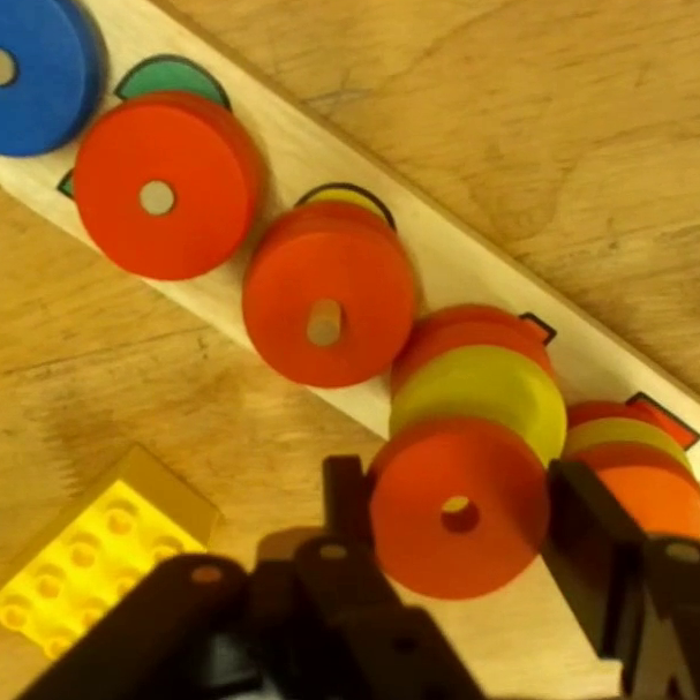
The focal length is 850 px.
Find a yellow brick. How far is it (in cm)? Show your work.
Position in the image: (100, 570)
Edges: (27, 639), (185, 484)
Span in the image = √((185 − 27)² + (639 − 484)²) = 221 px
True span ≈ 6.5 cm
Distance = focal length × true span ÷ span in the image = 850 × 6.5 ÷ 221 = 25.0 cm
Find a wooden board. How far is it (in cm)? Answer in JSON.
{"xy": [459, 269], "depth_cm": 19.5}
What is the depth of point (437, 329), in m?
0.190
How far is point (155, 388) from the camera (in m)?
0.226
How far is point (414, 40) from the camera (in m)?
0.182
